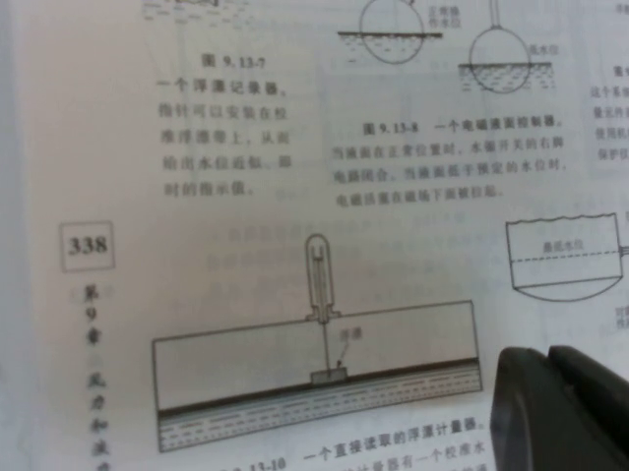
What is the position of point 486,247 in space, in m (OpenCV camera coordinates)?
(0.040, 0.003, 0.140)

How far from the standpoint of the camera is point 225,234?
0.126 metres

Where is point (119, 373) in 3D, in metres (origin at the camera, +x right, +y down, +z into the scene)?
(-0.039, 0.027, 0.118)

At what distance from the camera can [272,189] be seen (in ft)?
0.427

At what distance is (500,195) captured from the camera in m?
0.143

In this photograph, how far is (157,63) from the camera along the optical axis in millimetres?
129

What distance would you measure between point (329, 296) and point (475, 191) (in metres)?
0.044

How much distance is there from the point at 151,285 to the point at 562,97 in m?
0.110

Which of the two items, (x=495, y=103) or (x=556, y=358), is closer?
(x=556, y=358)

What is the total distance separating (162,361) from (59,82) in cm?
6.1

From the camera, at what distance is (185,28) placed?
13.2cm

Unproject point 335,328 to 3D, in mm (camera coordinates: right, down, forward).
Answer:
(4, 20, 129)

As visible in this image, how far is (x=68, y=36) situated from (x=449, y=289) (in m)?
0.099

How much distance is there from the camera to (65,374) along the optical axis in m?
0.116

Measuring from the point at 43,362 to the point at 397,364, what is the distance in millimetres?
72

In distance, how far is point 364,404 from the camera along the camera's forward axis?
128 mm

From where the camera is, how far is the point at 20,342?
0.116m

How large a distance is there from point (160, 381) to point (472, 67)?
0.338ft

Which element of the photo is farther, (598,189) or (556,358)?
(598,189)

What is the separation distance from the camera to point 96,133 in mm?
124
